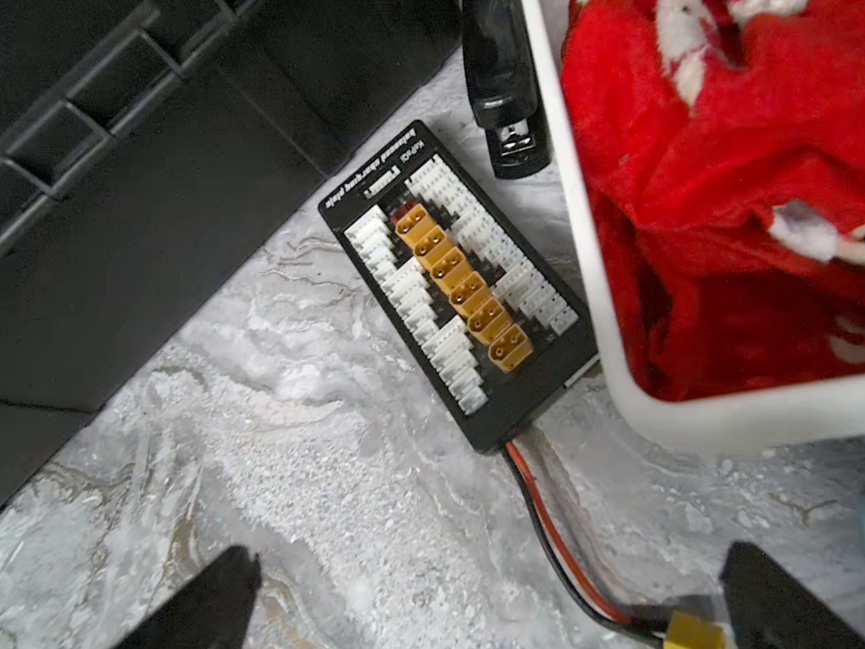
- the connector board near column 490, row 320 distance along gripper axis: 0.106 meters
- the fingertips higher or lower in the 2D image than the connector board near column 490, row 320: lower
